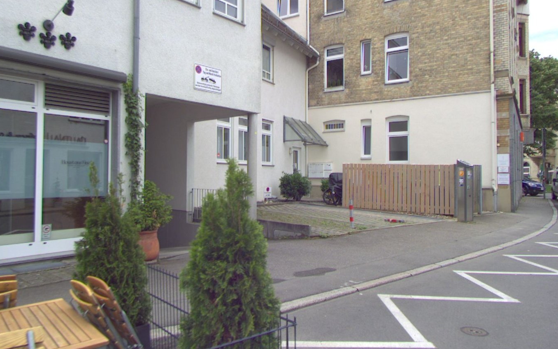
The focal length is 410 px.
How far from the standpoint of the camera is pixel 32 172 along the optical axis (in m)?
6.09

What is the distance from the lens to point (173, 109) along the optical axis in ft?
38.3

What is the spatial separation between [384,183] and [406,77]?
542 centimetres

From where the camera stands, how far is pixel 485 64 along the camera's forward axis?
51.2 feet

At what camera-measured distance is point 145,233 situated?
12.6 m

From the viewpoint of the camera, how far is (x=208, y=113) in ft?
35.2

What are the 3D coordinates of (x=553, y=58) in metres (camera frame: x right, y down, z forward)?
(23.94, -9.82, 37.49)

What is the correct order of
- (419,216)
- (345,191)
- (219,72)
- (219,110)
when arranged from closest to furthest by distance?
(219,72)
(219,110)
(419,216)
(345,191)

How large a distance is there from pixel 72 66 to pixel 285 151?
11783mm

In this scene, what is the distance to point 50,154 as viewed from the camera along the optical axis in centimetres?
630

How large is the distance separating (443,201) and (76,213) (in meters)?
10.5

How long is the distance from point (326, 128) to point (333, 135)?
0.56 m

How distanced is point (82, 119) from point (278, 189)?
10354mm

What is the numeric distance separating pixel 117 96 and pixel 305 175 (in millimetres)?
12870

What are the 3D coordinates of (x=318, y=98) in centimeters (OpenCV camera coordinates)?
(182, -336, 1894)

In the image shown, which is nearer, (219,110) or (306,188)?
(219,110)

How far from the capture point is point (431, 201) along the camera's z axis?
13.3m

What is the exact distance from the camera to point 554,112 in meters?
34.1

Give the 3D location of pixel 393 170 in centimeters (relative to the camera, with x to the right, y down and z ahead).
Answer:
(376, -14, 1386)

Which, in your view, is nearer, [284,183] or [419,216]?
[419,216]

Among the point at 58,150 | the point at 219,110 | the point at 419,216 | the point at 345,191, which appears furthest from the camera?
the point at 345,191

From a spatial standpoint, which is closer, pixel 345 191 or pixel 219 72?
pixel 219 72

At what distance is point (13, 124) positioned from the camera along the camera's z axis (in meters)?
7.06
